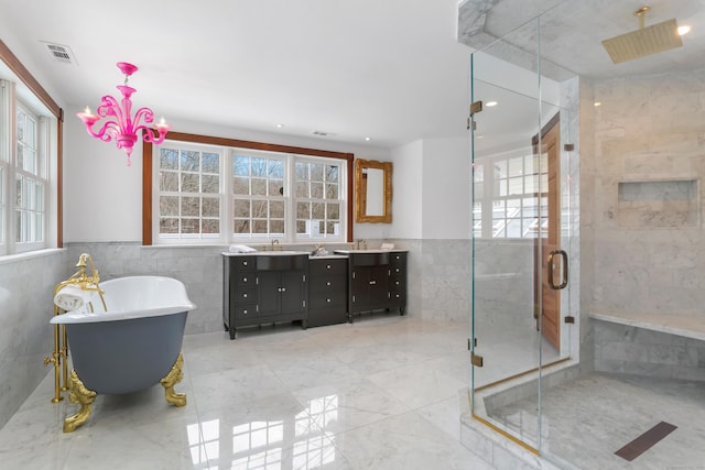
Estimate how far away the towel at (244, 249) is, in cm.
431.6
